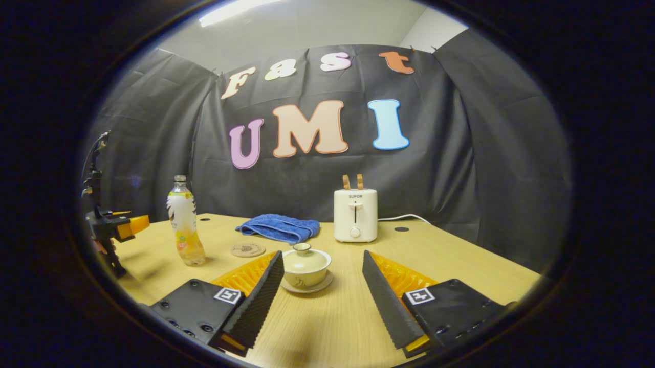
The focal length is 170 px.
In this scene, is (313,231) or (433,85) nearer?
(313,231)

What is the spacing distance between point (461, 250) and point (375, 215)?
0.289 m

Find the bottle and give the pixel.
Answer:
[184,227]

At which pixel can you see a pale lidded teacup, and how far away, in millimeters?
[306,267], 214 millimeters

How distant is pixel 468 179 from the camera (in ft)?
1.978

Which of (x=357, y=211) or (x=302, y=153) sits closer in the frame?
(x=357, y=211)

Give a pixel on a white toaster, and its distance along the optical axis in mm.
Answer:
[355,214], 471 mm

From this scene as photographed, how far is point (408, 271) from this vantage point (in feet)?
0.312

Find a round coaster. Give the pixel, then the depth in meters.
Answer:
(247, 249), 0.385 meters

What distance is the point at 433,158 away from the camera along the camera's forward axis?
26.51 inches

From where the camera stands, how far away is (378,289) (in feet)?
0.295

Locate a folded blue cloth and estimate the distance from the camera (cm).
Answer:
[279,227], 52.3 cm

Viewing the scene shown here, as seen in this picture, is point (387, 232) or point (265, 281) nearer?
point (265, 281)

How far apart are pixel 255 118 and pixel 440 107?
108.5cm

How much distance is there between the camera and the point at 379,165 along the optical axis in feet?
2.494

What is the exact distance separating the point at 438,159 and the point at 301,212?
772 mm

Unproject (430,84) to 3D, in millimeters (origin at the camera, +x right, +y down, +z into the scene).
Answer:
(620, -707, 659)

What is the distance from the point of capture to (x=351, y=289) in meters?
0.227

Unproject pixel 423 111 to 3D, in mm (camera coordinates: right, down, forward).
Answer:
(512, -460, 685)

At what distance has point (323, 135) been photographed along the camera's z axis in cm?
79.1

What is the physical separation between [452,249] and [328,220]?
59.9cm

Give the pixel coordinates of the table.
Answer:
(460, 260)

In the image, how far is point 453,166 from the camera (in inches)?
24.81
